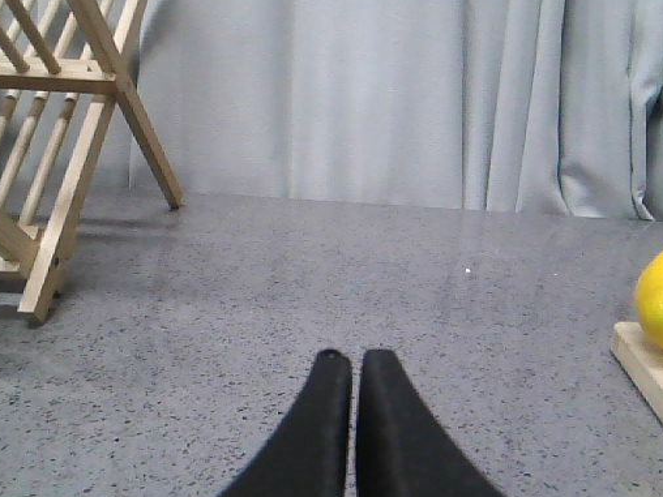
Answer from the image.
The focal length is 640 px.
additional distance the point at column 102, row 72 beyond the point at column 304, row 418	37.9 cm.
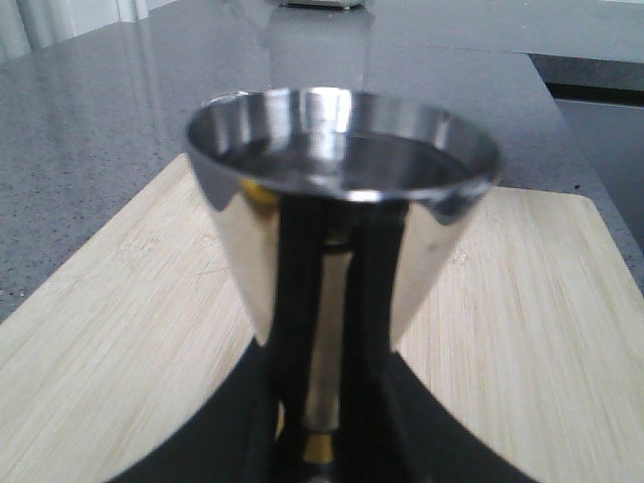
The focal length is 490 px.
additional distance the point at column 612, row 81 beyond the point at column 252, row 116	62.6 cm.
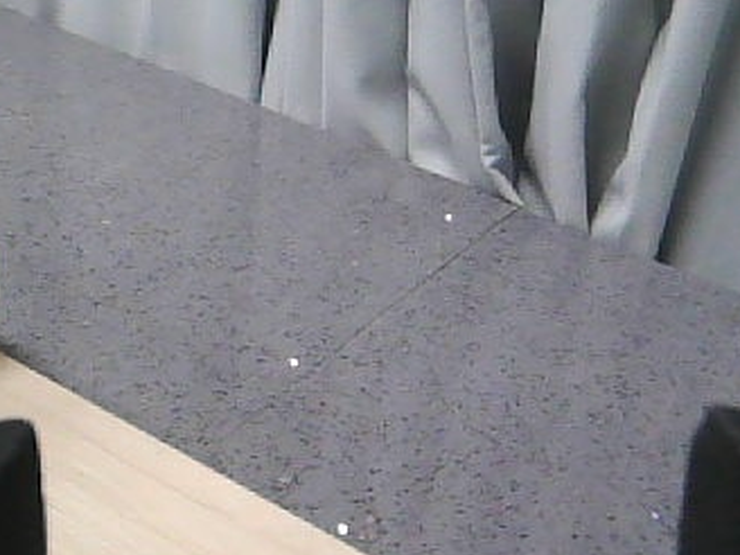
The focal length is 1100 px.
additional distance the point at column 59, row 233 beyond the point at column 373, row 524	14.8 cm.
